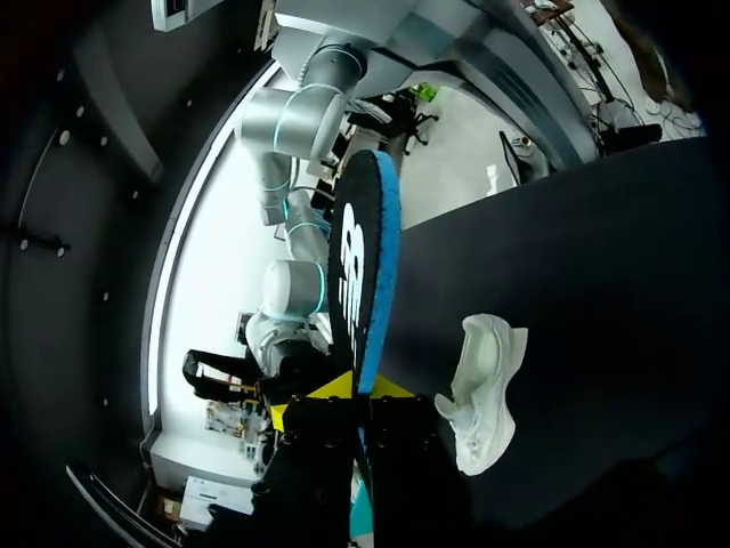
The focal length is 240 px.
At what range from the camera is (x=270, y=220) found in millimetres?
669

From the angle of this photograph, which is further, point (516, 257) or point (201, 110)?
point (201, 110)

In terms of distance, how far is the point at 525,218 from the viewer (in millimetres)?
390

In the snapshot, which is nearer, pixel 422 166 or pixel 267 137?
pixel 267 137

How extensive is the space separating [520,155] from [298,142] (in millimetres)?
1035

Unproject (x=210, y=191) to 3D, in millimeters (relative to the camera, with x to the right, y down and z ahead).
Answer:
(-2116, -1230, 2697)

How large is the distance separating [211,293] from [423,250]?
2.92 m

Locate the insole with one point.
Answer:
(362, 262)

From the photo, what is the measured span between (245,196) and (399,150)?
90.09 inches

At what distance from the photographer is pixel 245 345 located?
253.6 centimetres

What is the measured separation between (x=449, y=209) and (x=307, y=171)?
223.1 cm

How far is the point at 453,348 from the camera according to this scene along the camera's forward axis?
1.616 ft

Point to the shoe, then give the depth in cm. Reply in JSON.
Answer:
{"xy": [485, 388], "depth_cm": 29.1}

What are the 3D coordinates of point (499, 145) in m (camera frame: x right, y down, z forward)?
(1.025, -1.012, 1.399)

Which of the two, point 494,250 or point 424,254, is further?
point 424,254

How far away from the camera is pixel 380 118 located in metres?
2.16

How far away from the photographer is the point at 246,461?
2481 millimetres

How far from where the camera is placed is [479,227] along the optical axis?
0.51 m

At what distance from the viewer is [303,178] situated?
3170 mm
